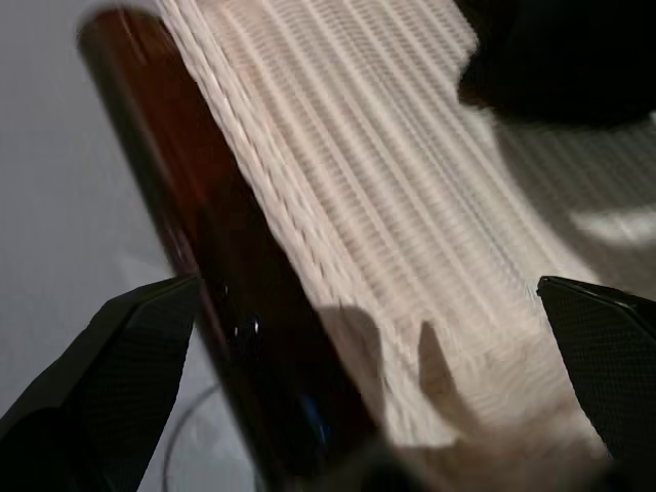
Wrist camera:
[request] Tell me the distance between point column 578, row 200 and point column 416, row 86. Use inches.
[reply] Roughly 4.5 in
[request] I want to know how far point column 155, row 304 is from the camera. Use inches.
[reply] Roughly 3.3 in
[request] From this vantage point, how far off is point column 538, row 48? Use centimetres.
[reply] Roughly 21.1 cm
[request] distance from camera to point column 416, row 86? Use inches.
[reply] Roughly 9.7 in
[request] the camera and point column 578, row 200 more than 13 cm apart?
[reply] Yes
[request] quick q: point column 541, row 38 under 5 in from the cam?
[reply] No
